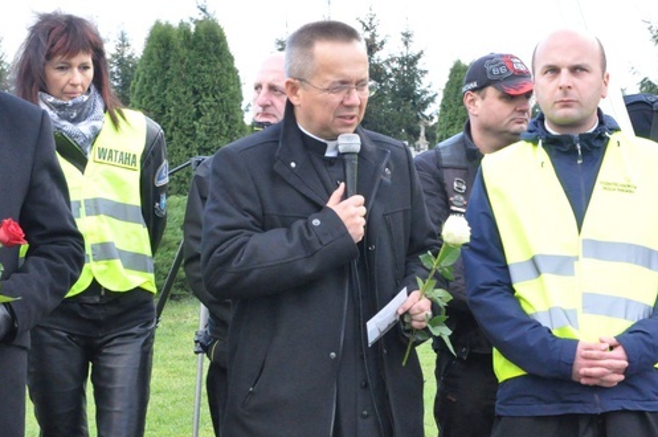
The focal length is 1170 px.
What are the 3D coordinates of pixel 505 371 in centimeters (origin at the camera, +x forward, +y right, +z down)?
(421, 63, 55)

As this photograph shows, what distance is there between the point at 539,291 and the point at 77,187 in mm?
2262

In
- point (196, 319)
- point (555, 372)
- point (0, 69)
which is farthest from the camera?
point (0, 69)

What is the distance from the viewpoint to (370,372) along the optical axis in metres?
4.06

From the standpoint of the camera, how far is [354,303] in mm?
4113

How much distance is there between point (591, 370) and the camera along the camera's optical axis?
3910mm

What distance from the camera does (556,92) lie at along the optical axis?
170 inches

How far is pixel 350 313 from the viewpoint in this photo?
161 inches

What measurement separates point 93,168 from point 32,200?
128 centimetres

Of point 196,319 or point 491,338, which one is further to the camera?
point 196,319

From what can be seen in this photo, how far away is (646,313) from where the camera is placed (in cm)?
413

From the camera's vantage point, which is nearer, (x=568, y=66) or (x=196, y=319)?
(x=568, y=66)

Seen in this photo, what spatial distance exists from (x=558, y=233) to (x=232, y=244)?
1154 millimetres

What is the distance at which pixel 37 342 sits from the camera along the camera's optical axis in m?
5.15

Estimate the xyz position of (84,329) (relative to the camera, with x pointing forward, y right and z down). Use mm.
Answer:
(5199, -1098, 495)

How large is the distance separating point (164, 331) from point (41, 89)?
880cm

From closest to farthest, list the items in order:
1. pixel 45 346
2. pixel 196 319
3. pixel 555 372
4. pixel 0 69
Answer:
pixel 555 372 < pixel 45 346 < pixel 196 319 < pixel 0 69

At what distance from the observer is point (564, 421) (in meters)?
4.06

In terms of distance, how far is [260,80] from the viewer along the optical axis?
556cm

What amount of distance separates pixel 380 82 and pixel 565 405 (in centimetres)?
2723

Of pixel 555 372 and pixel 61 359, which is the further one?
pixel 61 359

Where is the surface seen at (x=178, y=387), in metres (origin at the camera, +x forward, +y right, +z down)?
(10.97, -1.43, 1.59)

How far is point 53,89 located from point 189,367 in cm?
699
